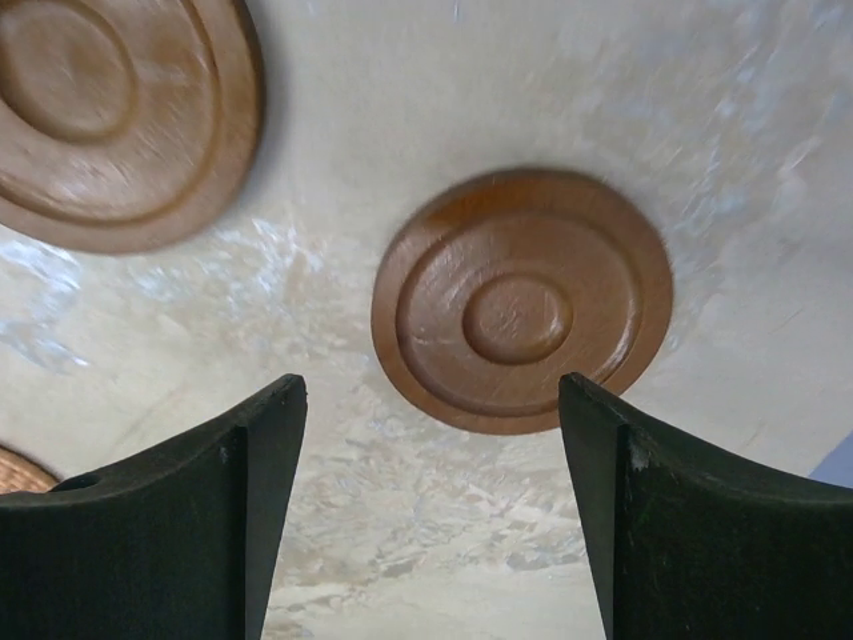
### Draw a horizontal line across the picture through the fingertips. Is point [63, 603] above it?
no

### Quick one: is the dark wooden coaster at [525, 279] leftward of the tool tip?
no

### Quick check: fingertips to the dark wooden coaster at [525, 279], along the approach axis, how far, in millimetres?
49mm

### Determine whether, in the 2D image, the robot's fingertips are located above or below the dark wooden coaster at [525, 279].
below

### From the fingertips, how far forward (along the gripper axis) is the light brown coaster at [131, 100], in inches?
2.5in

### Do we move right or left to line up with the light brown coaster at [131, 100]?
left

